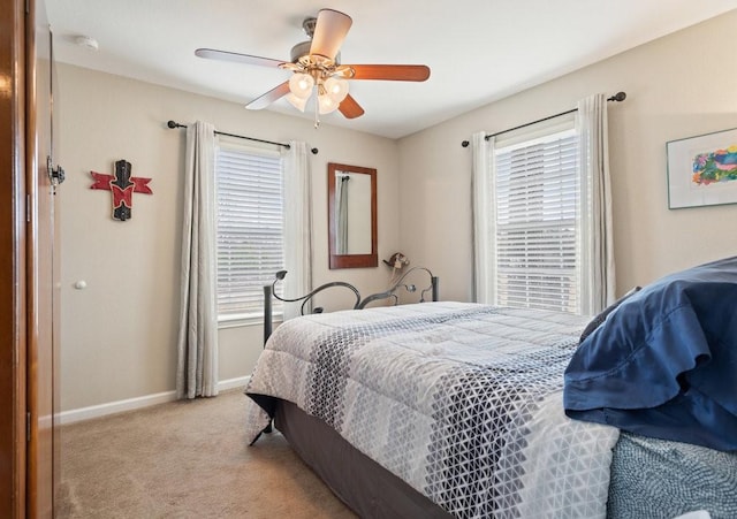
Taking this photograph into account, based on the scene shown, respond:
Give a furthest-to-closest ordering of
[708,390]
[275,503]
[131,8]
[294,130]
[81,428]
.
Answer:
[294,130] → [81,428] → [131,8] → [275,503] → [708,390]

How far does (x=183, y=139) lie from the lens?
331 centimetres

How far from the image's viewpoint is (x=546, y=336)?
71.4 inches

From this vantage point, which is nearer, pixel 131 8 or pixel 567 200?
pixel 131 8

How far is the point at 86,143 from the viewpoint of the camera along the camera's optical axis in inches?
114

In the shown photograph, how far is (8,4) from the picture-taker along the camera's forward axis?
0.82 meters

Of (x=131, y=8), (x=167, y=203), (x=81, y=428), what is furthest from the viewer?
(x=167, y=203)

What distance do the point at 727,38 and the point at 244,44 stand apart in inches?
118

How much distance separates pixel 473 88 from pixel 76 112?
10.3 ft

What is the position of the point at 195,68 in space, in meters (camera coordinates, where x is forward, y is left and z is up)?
(2.93, 1.32, 1.45)

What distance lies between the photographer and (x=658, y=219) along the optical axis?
103 inches

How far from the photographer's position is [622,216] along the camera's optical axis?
2.79m

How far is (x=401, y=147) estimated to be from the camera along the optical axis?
4.71 metres

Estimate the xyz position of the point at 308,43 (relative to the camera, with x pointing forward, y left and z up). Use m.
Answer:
(2.24, 0.35, 1.26)

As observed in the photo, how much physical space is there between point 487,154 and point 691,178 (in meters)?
1.58

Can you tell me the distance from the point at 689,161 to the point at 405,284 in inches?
110

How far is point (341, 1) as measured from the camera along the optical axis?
2178 mm

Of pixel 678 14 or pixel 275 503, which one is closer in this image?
pixel 275 503

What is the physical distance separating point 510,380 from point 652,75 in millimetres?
2611

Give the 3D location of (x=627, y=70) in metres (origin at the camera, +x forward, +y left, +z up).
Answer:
(2.74, -1.83, 1.34)

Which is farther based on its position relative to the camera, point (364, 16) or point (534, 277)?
point (534, 277)

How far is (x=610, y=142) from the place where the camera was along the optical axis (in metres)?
2.83

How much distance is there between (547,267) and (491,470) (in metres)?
2.50
